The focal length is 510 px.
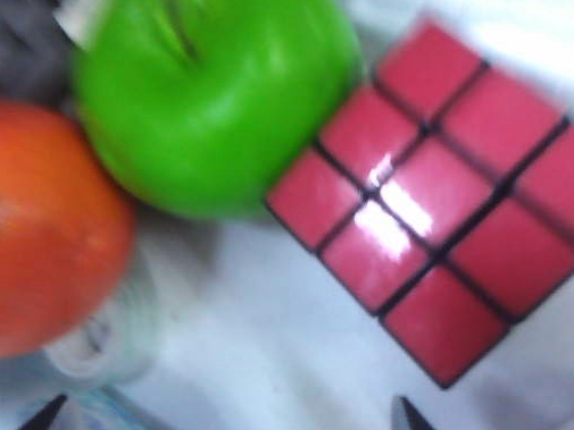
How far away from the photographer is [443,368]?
0.341 feet

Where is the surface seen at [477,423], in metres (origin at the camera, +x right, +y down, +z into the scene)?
(0.055, 0.060, 0.152)

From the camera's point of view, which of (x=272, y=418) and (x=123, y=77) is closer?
(x=123, y=77)

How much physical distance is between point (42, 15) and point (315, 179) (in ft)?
0.43

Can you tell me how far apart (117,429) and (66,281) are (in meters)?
0.07

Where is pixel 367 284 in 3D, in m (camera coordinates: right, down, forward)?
(0.017, 0.015, 0.112)

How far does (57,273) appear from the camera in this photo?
13.6cm

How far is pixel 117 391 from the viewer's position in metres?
0.20

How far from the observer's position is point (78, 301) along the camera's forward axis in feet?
0.48

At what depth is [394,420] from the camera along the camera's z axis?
95 mm

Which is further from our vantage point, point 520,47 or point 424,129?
point 520,47

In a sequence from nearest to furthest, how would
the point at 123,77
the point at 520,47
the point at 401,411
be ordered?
the point at 401,411 → the point at 123,77 → the point at 520,47

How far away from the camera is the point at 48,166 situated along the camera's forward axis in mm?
137

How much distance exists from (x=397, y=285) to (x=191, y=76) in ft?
0.23

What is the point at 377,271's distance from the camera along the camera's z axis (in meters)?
0.11

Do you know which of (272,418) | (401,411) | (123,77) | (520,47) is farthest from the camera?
(272,418)

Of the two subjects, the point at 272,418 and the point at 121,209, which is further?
the point at 272,418

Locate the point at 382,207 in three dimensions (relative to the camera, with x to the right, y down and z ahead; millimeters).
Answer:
(21, -2, 111)

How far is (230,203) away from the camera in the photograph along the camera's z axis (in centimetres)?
13.1

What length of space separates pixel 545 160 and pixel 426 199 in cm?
2.3

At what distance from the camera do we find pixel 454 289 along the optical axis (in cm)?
10.4

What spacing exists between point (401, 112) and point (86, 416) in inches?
5.85

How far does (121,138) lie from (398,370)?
0.351ft
